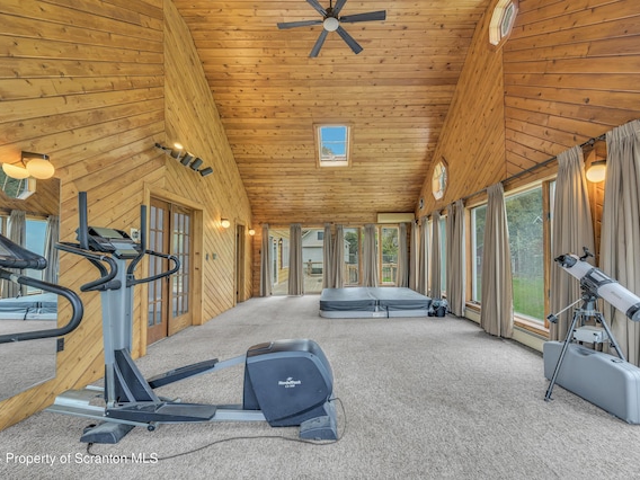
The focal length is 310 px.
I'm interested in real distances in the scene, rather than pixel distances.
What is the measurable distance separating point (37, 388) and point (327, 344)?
2.80m

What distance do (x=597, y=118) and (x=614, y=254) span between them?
4.19 feet

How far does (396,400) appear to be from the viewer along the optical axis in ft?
8.01

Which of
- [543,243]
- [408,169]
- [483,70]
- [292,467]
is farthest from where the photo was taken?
[408,169]

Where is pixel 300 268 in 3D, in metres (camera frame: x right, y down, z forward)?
(-0.57, 0.84, 8.92)

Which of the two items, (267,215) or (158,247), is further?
(267,215)

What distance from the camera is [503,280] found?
4.21m

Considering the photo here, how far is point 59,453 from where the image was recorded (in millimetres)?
1831

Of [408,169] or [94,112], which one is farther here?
[408,169]

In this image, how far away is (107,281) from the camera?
1863mm

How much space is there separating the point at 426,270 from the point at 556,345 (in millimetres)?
4856

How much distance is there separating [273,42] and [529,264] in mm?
5077

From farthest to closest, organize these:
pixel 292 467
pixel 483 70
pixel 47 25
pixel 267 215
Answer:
1. pixel 267 215
2. pixel 483 70
3. pixel 47 25
4. pixel 292 467

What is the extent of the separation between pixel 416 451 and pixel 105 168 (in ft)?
11.6

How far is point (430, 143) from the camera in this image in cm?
666

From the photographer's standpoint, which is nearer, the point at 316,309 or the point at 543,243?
the point at 543,243

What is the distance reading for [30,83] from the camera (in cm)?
229

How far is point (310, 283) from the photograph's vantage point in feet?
34.8

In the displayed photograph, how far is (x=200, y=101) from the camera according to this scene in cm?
512

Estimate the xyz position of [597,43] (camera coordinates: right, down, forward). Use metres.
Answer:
(2.51, -1.78, 2.76)

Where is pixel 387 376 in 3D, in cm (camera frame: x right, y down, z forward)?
(64, 130, 291)

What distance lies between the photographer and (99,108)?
293 centimetres

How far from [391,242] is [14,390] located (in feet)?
27.2
